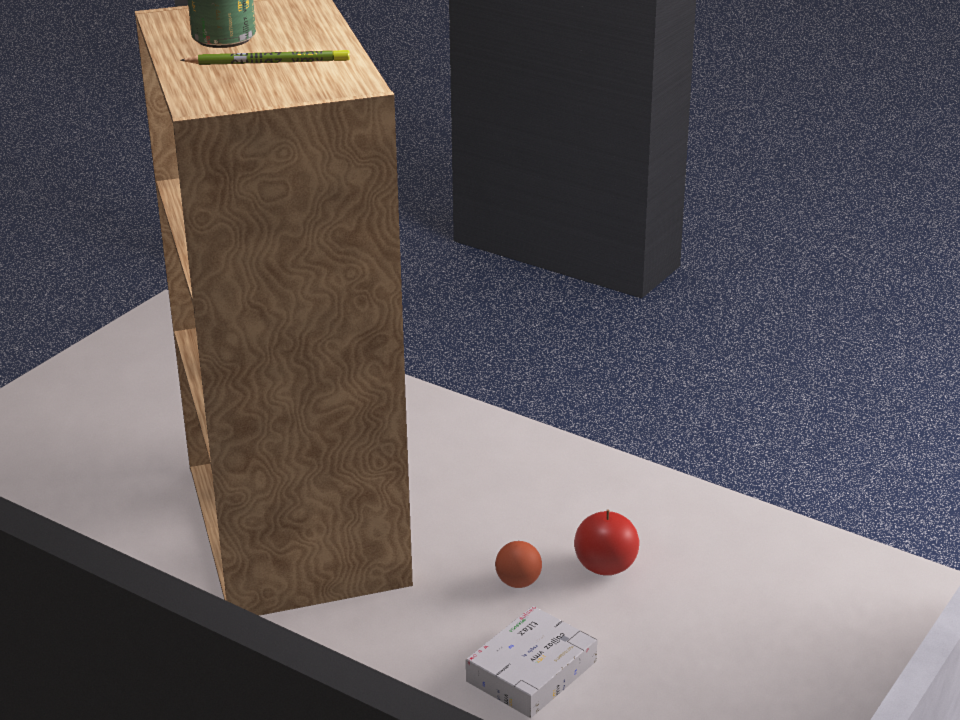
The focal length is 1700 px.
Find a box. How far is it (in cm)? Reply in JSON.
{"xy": [531, 661], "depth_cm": 142.7}
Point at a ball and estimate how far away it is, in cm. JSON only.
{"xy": [518, 564], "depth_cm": 152.4}
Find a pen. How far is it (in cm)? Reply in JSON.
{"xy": [269, 57], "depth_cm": 135.5}
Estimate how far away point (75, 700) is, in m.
0.891
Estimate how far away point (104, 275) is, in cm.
366.0
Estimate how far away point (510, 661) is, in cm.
142.7
